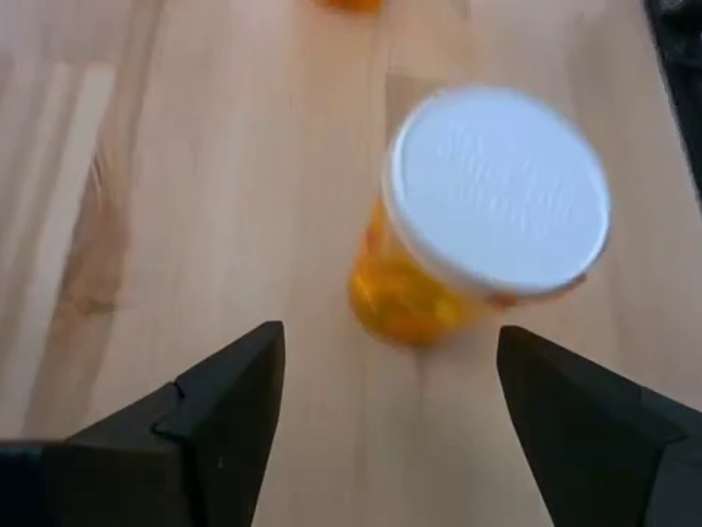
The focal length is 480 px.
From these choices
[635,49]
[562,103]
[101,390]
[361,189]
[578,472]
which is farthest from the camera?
[635,49]

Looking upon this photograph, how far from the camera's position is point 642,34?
9.34 inches

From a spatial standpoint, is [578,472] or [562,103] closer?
[578,472]

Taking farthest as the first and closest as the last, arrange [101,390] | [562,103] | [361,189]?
[562,103] > [361,189] > [101,390]

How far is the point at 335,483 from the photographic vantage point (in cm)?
13.3

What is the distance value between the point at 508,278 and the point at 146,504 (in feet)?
0.230

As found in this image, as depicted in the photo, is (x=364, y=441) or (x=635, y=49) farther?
(x=635, y=49)

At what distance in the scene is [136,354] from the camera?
134 millimetres

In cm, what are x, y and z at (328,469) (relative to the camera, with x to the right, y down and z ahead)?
(-0.6, 5.8, 13.4)

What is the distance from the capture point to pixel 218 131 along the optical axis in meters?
0.167

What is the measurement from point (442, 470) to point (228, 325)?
0.253ft

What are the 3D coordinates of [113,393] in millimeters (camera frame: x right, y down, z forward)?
(-65, 36, 130)

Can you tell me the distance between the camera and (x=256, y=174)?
0.537ft

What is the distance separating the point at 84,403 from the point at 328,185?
0.100m

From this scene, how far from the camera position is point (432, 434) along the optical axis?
143 mm

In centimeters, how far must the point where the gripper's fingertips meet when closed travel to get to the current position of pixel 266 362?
3.3

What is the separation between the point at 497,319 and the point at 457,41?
0.411ft

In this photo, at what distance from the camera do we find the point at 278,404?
0.331 ft

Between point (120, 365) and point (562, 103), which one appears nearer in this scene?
point (120, 365)

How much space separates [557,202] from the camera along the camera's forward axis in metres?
0.099

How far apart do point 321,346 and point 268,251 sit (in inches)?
1.38

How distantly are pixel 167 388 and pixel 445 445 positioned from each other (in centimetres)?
9.7

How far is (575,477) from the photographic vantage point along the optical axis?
7.7 cm

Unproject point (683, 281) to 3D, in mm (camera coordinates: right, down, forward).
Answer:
(132, 7, 185)

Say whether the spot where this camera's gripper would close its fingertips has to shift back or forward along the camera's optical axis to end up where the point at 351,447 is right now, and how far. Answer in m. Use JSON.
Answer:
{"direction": "forward", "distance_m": 0.028}

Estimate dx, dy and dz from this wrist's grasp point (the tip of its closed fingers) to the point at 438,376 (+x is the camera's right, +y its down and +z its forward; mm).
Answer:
(17, 16, 41)

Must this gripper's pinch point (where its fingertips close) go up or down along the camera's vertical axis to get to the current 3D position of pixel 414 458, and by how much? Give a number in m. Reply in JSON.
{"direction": "down", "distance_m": 0.038}
